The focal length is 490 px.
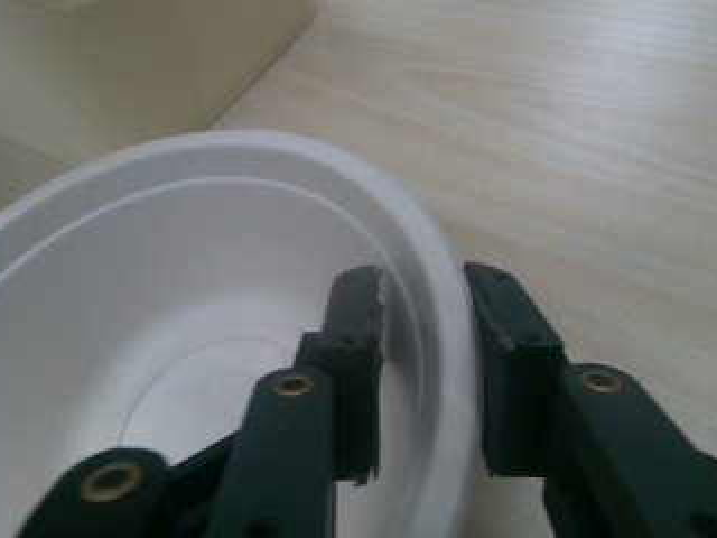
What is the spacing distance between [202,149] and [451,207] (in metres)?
0.078

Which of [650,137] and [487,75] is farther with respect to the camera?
[487,75]

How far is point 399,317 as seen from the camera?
92mm

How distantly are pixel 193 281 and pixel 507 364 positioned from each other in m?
0.102

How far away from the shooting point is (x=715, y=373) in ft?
0.383

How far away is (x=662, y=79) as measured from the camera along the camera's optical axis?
0.174 m

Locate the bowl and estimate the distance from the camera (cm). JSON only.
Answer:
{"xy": [149, 326], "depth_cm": 14.1}

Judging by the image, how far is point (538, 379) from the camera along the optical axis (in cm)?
7.0

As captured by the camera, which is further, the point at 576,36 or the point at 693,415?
the point at 576,36

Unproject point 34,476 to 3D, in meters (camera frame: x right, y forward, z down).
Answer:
(-0.072, 0.110, 0.046)

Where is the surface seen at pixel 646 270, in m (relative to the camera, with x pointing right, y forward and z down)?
(0.082, 0.135, 0.000)

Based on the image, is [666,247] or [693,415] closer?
[693,415]

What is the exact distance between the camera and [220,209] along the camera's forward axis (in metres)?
0.136

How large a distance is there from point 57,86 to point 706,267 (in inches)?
8.13

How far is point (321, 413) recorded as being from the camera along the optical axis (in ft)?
0.199

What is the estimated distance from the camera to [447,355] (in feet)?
0.256

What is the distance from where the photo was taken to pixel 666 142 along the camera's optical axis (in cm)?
15.8

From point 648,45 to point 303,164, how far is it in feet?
0.511
